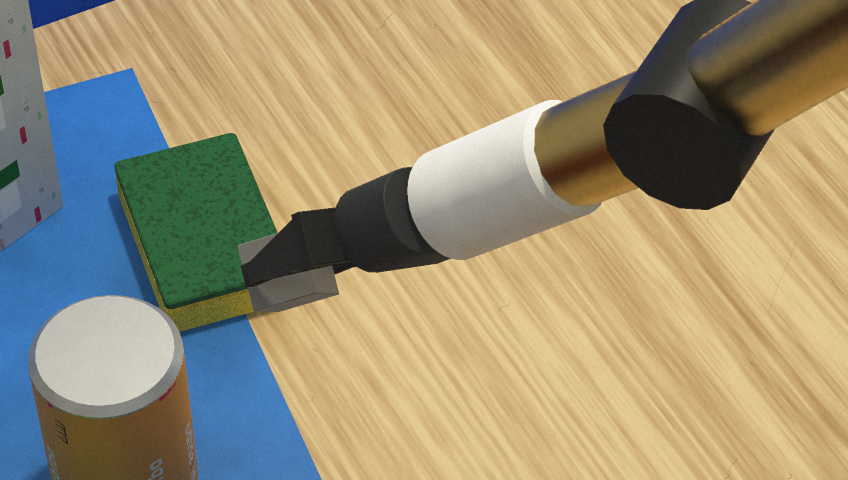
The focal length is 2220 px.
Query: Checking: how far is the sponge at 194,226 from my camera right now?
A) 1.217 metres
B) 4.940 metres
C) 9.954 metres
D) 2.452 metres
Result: A)
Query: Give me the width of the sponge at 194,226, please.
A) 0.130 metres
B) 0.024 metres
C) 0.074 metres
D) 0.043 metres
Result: C)
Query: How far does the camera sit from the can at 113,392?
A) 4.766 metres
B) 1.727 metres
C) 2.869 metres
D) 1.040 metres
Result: D)
